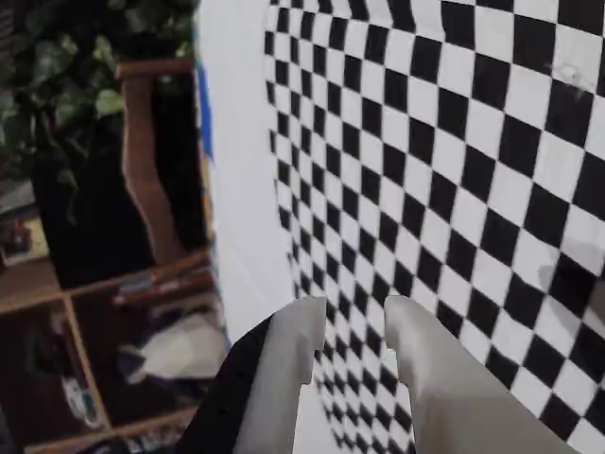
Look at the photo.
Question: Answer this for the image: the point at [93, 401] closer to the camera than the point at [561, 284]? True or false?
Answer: false

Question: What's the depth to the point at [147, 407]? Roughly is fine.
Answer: About 122 cm from the camera.

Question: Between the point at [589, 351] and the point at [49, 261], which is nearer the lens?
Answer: The point at [589, 351] is the nearer one.

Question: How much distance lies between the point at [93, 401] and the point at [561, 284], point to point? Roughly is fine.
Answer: 129 cm

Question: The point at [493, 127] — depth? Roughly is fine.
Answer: Maybe 19 cm.

